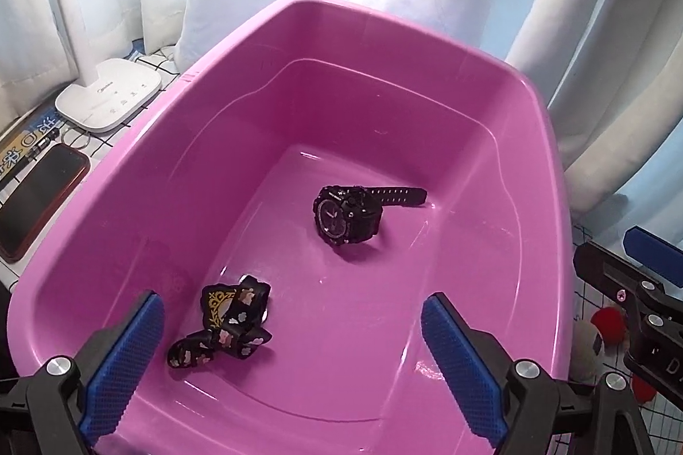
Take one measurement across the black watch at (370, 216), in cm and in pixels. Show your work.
Actual span: about 4.8 cm
Edges: (370, 187), (370, 238)
Apparent span = 238 - 187 = 51 px
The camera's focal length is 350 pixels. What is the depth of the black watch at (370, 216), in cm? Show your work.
Depth = focal length * actual span / apparent span = 350 * 4.8 / 51 = 32.9 cm
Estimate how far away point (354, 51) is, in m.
0.304
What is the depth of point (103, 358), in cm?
7.2
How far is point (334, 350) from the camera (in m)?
0.289
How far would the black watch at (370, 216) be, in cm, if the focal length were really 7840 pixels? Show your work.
Depth = focal length * actual span / apparent span = 7840 * 4.8 / 51 = 737.9 cm
